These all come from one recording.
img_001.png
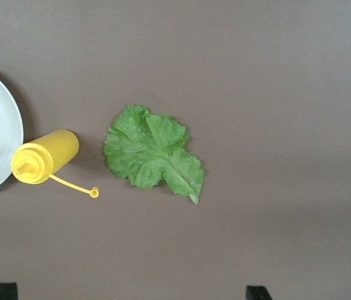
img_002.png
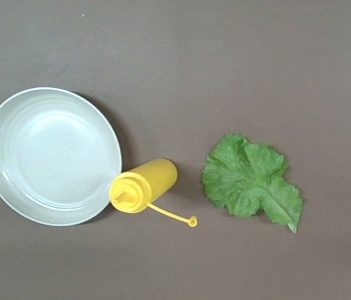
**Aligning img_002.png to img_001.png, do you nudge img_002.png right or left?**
left

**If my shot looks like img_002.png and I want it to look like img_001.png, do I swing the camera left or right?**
right

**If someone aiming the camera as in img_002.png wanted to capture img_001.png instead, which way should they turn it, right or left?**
right

